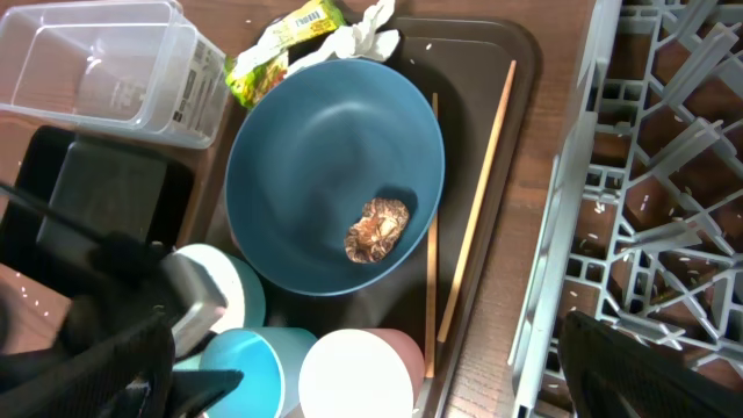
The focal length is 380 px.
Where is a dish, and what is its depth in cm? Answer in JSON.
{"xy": [315, 164], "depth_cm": 37.3}
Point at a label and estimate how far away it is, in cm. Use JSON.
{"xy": [187, 98], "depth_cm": 38.2}
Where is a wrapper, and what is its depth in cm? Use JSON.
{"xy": [273, 48], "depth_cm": 36.7}
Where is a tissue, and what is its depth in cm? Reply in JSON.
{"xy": [366, 36], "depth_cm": 33.5}
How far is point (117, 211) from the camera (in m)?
0.470
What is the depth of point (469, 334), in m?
0.294
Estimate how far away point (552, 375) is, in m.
0.260
